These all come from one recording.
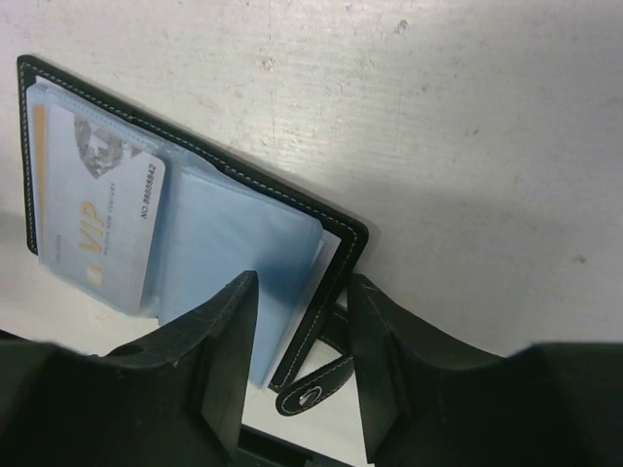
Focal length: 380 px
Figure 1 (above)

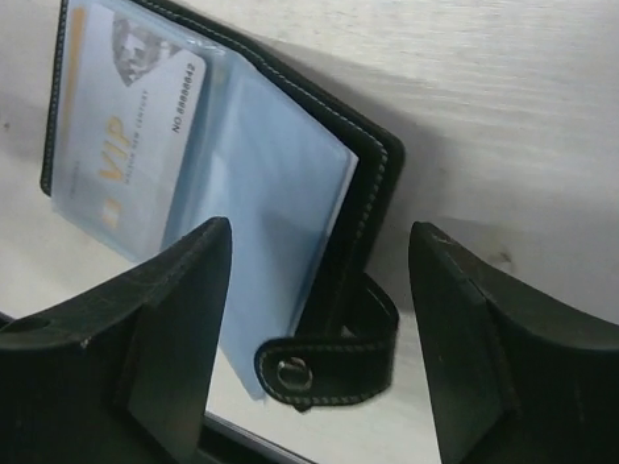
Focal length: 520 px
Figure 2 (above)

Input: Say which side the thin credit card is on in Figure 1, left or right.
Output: Left.
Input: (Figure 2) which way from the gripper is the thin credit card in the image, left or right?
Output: Left.
